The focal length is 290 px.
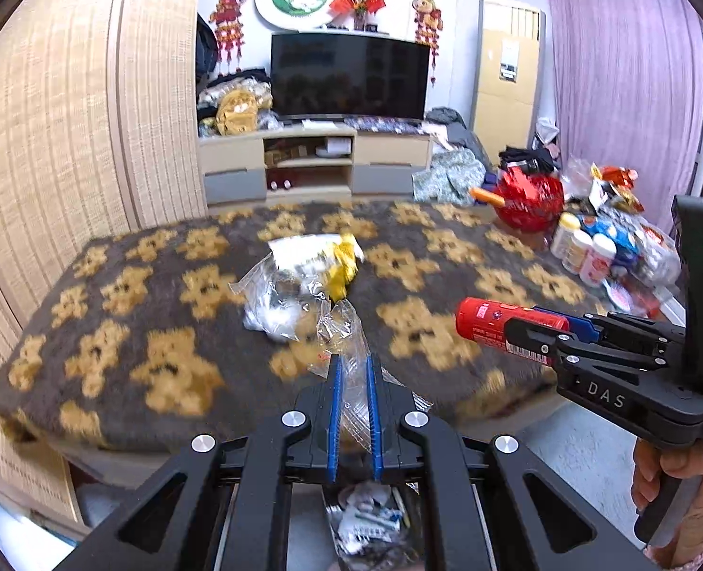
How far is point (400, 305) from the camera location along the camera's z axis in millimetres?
398

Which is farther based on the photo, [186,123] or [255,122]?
[255,122]

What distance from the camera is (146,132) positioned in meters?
0.64

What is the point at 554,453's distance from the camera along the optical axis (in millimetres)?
538

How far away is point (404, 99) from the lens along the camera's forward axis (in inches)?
68.12

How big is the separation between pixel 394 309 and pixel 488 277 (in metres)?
0.19

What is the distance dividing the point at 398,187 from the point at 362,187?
231mm

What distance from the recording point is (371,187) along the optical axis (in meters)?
1.70

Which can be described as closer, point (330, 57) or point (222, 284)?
point (222, 284)

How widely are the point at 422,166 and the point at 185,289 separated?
64.04 inches

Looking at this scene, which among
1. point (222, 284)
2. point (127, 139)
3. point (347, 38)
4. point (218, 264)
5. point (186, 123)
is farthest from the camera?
point (347, 38)

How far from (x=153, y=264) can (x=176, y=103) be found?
73.6 cm

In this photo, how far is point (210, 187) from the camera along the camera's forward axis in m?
1.49

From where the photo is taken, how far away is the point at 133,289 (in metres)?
0.40

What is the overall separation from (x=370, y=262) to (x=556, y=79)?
2278mm

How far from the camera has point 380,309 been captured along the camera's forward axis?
391 millimetres

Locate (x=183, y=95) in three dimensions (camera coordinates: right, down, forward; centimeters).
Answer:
(-63.2, -71.6, 79.1)

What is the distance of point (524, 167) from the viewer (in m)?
1.53

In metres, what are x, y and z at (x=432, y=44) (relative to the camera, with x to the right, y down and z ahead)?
(0.602, -1.830, 1.596)

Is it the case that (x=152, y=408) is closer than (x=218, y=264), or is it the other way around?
(x=152, y=408)

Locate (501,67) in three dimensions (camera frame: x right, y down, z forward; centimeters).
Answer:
(102.3, -151.5, 139.8)

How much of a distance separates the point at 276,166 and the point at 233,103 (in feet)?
1.55

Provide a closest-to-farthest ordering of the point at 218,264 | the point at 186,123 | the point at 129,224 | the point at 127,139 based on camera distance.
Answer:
1. the point at 218,264
2. the point at 127,139
3. the point at 129,224
4. the point at 186,123
